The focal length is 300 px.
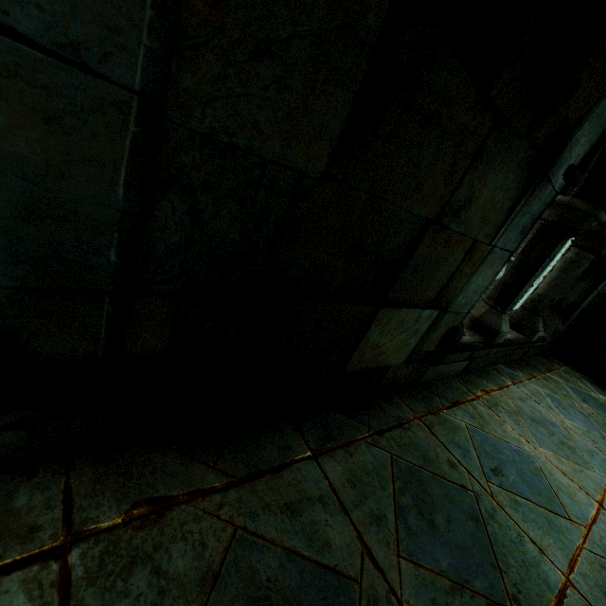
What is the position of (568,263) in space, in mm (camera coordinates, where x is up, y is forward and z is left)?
(387, 2980, -2613)

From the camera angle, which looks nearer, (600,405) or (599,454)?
(599,454)

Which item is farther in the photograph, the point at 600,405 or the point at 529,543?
the point at 600,405

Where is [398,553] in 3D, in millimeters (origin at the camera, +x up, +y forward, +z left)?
(-931, 1127, -354)

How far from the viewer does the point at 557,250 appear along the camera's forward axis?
2.35 m

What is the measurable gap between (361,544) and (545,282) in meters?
3.26

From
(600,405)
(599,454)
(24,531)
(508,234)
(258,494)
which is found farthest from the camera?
(600,405)

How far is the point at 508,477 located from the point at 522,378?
187 cm

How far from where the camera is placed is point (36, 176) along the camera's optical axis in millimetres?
542

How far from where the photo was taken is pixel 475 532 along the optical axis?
1340 mm

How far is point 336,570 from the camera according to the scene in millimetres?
1000

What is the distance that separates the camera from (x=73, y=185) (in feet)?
1.89

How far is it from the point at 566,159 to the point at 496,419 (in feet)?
5.77

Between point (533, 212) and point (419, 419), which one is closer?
point (533, 212)

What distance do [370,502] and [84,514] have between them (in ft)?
3.33

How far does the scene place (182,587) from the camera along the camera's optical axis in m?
0.82

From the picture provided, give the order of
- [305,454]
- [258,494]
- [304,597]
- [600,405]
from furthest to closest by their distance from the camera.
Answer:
[600,405] > [305,454] > [258,494] > [304,597]

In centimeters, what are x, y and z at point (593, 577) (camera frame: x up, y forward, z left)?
(-125, 139, -133)

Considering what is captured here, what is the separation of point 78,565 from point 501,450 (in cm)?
221

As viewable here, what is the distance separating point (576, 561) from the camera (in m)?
1.43

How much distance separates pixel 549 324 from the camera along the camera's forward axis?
3.77m

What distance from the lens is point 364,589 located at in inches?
38.8

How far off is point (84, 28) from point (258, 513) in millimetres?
1311
